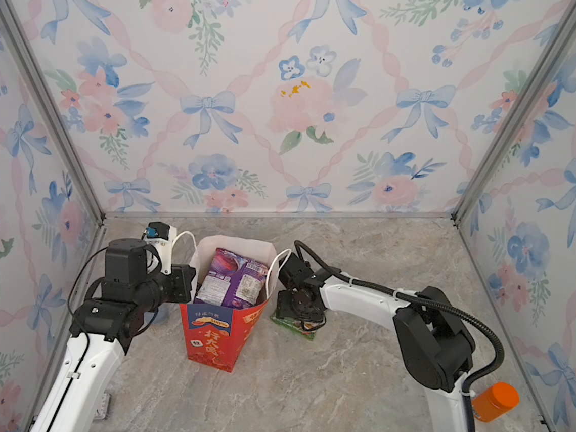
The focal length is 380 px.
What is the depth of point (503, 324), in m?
1.040
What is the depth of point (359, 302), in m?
0.640
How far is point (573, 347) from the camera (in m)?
0.823
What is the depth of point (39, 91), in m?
0.908
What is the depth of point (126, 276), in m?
0.556
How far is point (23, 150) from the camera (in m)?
0.884
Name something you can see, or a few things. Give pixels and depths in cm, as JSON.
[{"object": "small square clock", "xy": [102, 410], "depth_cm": 82.0}]
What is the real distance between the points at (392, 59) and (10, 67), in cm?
87.4
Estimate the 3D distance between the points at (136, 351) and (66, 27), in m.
0.761
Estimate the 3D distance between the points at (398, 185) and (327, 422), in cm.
73.9
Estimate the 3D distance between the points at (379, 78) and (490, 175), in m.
0.464
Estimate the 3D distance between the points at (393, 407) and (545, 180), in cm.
66.1
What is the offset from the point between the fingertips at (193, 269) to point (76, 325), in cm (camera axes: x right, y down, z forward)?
-11.5, 6.4, -26.2
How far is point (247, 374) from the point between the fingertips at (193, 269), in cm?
30.4
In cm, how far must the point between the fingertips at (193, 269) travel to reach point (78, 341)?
30.8
